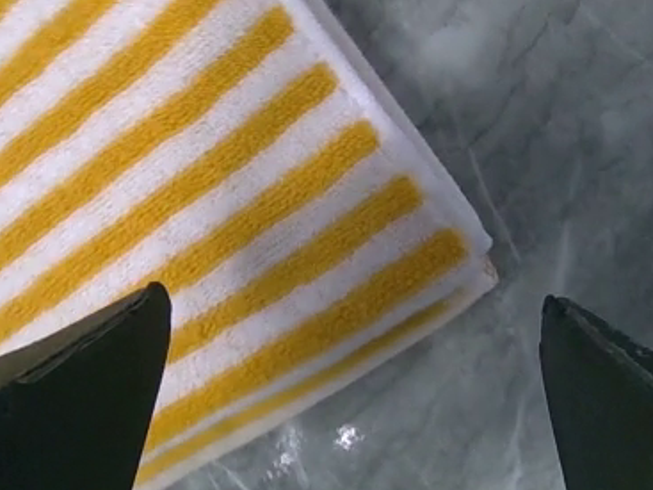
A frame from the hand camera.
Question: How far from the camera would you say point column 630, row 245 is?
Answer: roughly 168 mm

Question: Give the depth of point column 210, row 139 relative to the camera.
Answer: roughly 170 mm

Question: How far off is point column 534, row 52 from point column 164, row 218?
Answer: roughly 100 mm

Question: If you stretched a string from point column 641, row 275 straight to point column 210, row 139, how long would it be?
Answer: roughly 111 mm

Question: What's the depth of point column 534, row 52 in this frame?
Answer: roughly 162 mm

